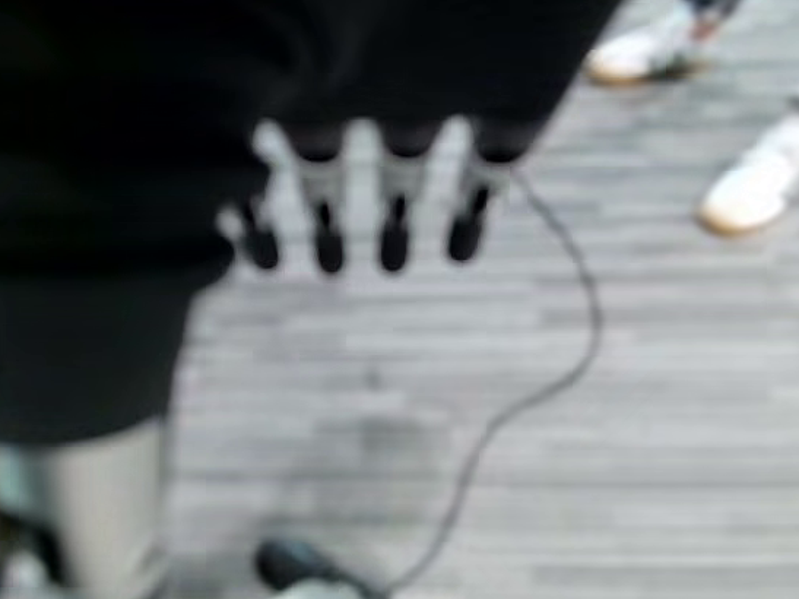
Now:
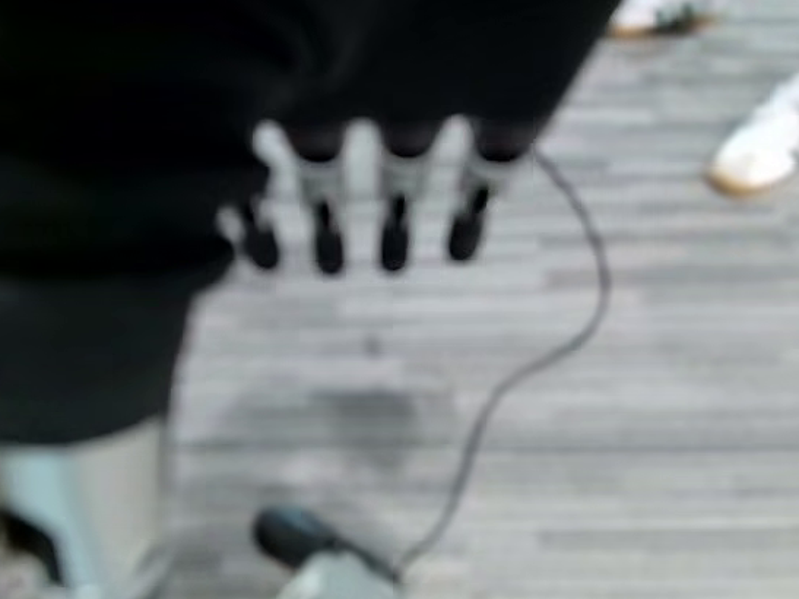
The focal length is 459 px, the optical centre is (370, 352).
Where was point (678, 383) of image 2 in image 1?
[670, 420]
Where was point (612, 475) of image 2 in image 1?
[605, 511]
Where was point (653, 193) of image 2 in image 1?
[645, 234]
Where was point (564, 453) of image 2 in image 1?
[557, 488]
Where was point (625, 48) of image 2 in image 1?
[619, 95]
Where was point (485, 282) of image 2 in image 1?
[482, 321]
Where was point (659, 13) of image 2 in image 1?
[651, 61]
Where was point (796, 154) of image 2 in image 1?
[786, 195]
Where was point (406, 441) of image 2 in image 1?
[402, 474]
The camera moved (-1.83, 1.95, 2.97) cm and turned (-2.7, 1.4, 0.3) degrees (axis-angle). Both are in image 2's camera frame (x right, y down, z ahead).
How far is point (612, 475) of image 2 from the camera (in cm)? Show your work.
Match in image 1: (605, 511)
Lens distortion: small
Without the rotation = (605, 511) rotated by (2.7, -1.4, -0.3) degrees = (588, 484)
Disparity in x = 588 - 612 = -24 px
Pixels from centre = 588 - 370 = 218 px
Depth = (focal length × move right - pixels from centre × move ahead) / disparity = (459 × (-1.83) - 218 × 2.97) / (-24) = (-839.97 - 647.46) / (-24) = -1487.43 / (-24) = 62.0 cm
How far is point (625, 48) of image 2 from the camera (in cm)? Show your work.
Match in image 1: (619, 95)
Lens distortion: small
Without the rotation = (619, 95) rotated by (2.7, -1.4, -0.3) degrees = (610, 68)
Disparity in y = 68 - 48 = 20 px
Pixels from centre = 68 - 352 = -284 px
Depth = (focal length × move down - pixels from centre × move ahead) / disparity = (459 × 1.95 - (-284) × 2.97) / 20 = (895.05 - (-843.48)) / 20 = 1738.53 / 20 = 86.9 cm
